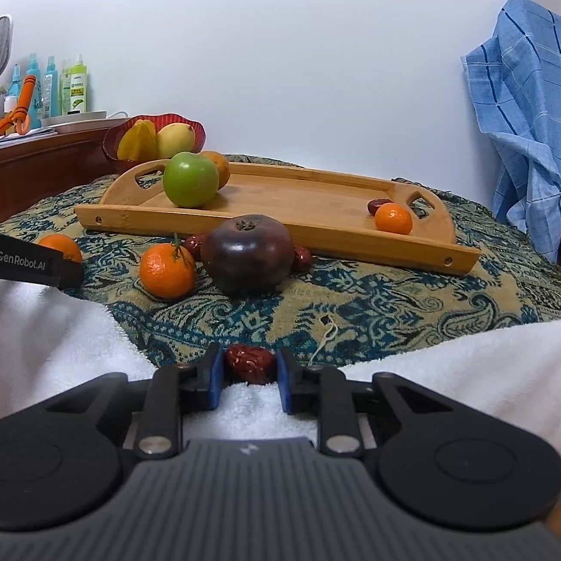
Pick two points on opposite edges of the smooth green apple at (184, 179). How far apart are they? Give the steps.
True span: about 5.8 cm
Opposite edges: (162, 179), (219, 179)
Span in the image = 219 - 162 = 57 px
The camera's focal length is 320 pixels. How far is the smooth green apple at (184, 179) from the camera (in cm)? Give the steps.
Distance = focal length * true span / span in the image = 320 * 5.8 / 57 = 32.6 cm
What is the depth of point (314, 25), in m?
0.61
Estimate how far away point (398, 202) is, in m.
0.40
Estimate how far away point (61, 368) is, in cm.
14.2
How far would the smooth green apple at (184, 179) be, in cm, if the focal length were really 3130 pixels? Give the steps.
Distance = focal length * true span / span in the image = 3130 * 5.8 / 57 = 318.5 cm
